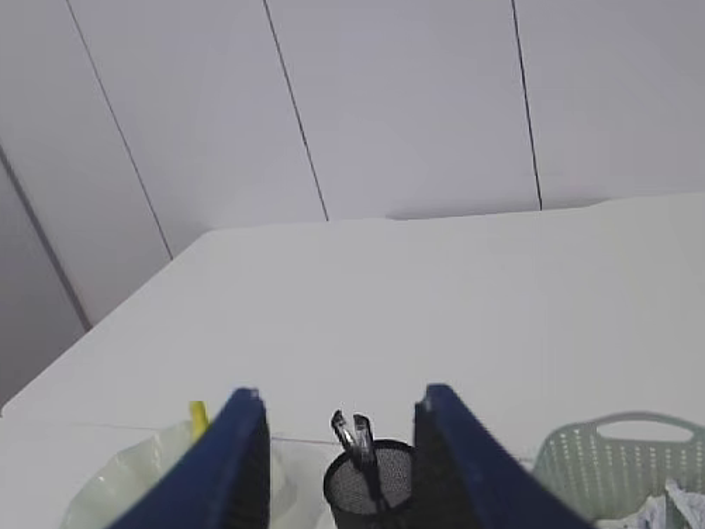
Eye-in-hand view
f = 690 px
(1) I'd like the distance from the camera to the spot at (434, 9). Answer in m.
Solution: 1.069 m
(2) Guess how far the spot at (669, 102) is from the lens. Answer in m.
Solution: 1.025 m
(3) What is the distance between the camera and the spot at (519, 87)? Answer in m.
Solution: 1.085 m
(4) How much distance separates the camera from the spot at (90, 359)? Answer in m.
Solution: 1.067 m
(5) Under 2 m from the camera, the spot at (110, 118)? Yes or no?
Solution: yes
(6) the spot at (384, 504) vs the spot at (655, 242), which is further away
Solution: the spot at (655, 242)
